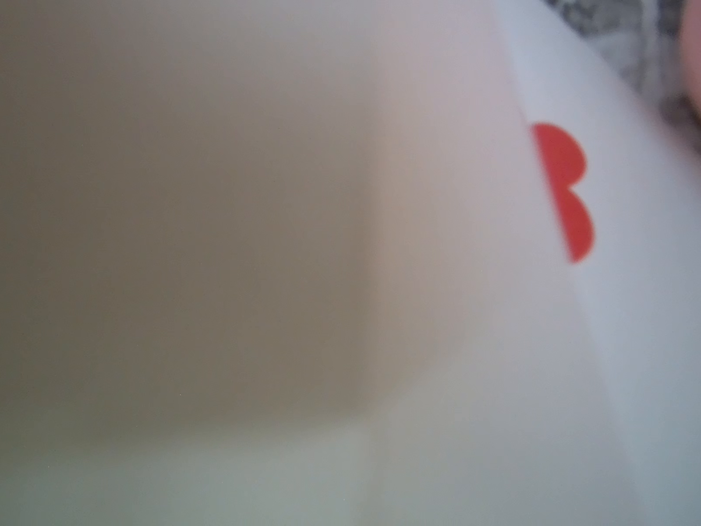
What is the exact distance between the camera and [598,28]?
0.090 metres

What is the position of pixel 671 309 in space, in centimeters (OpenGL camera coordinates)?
(7.7, -1.0, -8.0)

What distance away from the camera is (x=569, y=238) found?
3.57 inches

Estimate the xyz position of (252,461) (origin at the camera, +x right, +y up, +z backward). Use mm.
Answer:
(-24, -45, -71)

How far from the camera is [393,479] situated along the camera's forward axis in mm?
70

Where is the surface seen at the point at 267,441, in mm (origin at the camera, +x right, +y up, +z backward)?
(-21, -42, -73)

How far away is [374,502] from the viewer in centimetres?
7.6

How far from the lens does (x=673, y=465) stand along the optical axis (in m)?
0.080

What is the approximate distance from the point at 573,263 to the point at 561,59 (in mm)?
57

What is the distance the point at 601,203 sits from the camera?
0.087 metres

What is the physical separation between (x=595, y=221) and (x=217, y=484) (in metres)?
0.118

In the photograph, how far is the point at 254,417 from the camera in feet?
0.242

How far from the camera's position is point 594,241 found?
0.088 metres

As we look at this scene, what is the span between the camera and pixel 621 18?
0.088m
